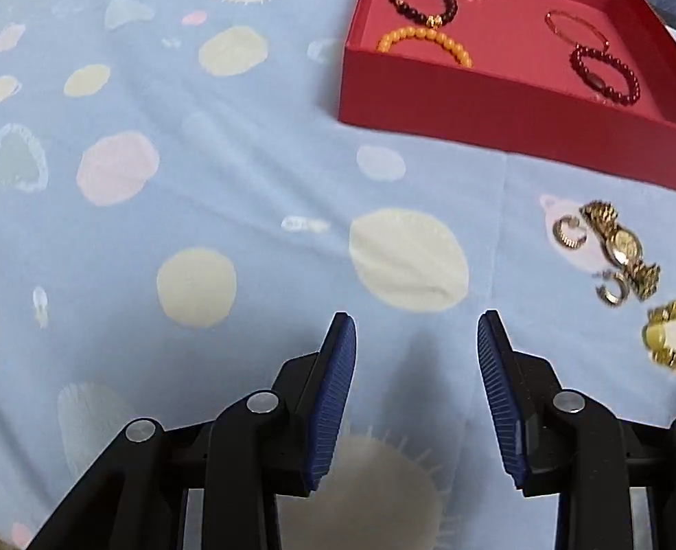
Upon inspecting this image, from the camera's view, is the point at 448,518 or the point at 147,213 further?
the point at 147,213

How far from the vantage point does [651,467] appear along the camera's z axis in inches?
2.41

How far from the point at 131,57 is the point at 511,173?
0.794 feet

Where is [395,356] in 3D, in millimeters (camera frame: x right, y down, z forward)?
(21, 31, 158)

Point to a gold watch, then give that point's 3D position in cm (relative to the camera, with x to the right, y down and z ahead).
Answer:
[621, 248], at (14.1, -0.9, 17.8)

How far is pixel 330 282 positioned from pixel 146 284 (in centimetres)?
7.7

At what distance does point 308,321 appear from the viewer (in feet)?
0.532

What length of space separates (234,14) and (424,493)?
0.965 feet

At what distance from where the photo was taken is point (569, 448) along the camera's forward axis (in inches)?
2.70

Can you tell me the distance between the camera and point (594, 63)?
0.253 m

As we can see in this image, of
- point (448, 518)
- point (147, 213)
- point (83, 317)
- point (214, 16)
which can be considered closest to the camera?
point (448, 518)

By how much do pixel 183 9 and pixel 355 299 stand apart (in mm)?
243

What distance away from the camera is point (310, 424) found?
0.083m

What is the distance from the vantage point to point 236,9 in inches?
9.75

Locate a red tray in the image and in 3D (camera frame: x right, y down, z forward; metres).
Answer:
(522, 112), at (0.086, -0.076, 0.175)

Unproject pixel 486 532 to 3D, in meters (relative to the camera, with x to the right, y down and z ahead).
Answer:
(0.049, 0.098, 0.129)

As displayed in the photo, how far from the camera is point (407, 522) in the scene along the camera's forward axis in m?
0.132

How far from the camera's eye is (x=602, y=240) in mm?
184

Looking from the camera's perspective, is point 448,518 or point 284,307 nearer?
point 448,518
